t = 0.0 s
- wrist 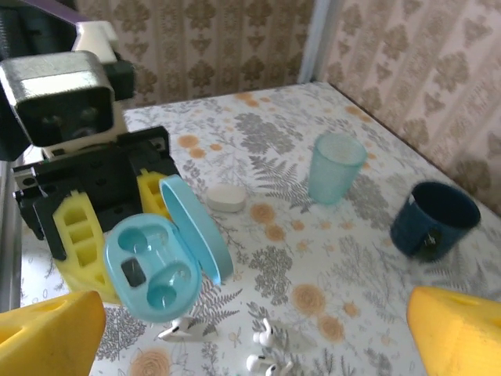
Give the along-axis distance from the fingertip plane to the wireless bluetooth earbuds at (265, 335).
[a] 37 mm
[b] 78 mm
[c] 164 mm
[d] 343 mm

[c] 164 mm

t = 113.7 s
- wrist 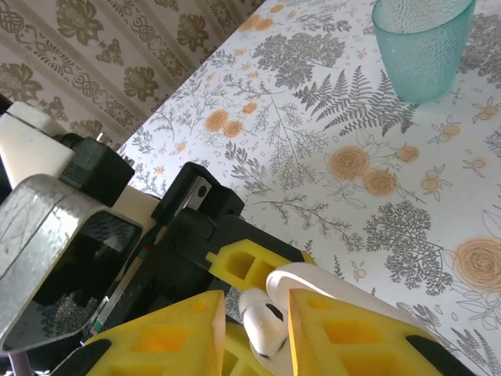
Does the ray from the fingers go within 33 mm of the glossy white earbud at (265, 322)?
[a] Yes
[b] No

[a] Yes

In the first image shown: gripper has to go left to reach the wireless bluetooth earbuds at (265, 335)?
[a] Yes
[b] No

[b] No

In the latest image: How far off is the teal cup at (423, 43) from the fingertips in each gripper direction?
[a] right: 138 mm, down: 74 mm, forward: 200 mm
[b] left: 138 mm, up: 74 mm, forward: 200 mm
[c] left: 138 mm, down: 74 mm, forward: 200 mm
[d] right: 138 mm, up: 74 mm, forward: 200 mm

[d] right: 138 mm, up: 74 mm, forward: 200 mm

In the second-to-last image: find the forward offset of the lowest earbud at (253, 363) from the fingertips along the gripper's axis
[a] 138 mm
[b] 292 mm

[a] 138 mm

